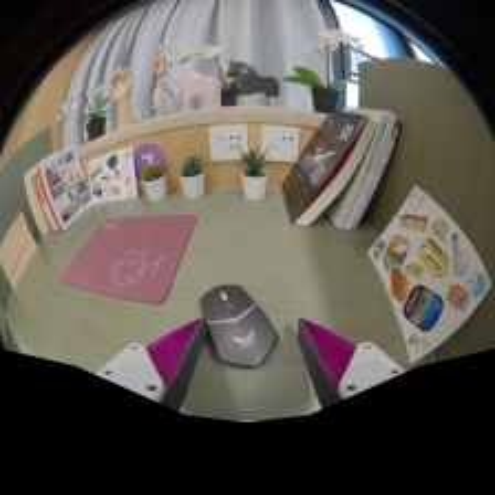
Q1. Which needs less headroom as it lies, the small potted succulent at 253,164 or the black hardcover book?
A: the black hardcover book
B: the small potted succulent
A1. B

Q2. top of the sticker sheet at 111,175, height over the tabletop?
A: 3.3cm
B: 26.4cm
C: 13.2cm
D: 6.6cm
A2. C

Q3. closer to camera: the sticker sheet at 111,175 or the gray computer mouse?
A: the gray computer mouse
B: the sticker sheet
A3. A

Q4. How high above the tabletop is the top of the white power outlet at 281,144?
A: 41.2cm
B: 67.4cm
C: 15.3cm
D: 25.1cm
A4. C

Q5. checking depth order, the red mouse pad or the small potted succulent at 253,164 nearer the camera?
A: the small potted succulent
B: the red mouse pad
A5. B

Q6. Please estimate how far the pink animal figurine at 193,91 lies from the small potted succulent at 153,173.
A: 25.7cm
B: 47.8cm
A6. A

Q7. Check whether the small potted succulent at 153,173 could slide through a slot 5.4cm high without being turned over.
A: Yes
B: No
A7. B

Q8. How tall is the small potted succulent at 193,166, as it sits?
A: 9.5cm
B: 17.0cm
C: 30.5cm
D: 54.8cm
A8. A

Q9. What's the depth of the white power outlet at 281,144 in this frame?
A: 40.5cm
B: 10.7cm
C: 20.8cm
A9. A

